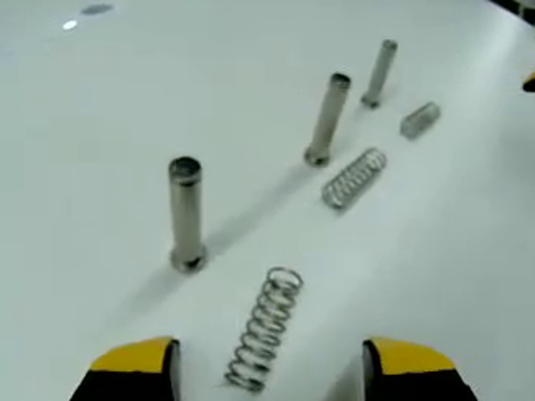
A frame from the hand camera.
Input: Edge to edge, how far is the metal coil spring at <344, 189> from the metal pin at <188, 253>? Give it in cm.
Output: 7 centimetres
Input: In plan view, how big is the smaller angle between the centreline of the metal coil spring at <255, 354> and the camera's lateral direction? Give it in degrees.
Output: 71 degrees
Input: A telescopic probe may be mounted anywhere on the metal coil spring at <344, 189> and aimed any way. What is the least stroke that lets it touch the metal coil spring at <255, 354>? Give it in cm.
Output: 5 centimetres
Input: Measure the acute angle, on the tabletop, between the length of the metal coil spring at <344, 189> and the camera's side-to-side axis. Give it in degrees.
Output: 47 degrees
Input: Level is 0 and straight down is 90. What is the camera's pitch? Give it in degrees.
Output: 48 degrees
